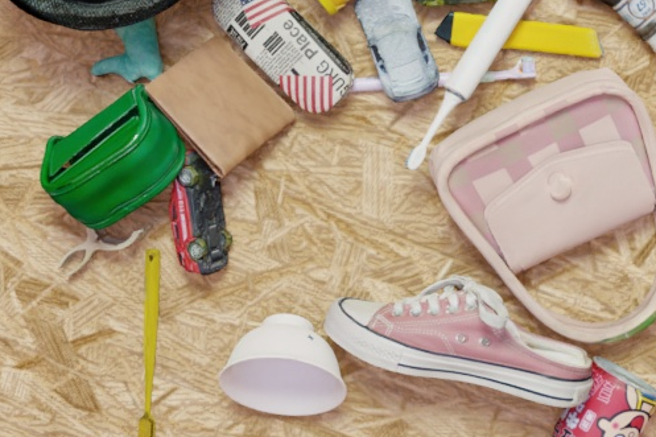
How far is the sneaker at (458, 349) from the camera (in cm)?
108.3
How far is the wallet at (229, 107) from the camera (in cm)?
115.0
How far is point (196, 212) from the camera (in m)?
1.141
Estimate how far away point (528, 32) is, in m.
1.117
